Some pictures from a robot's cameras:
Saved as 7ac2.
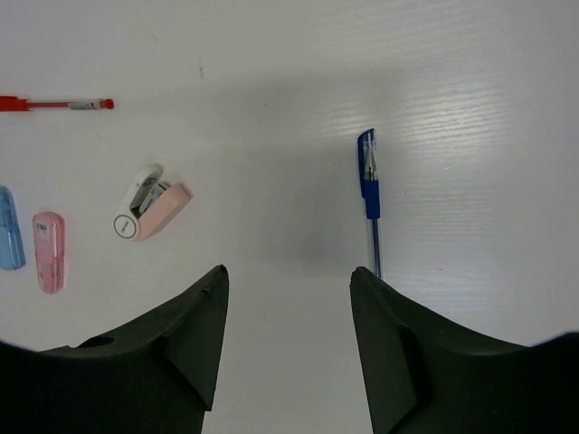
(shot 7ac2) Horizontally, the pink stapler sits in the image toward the left.
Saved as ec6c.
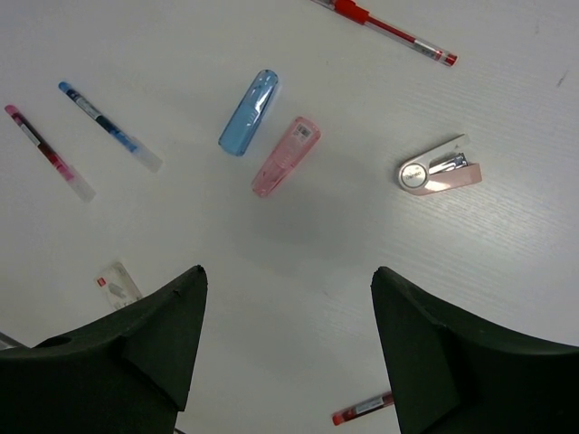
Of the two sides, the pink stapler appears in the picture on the right.
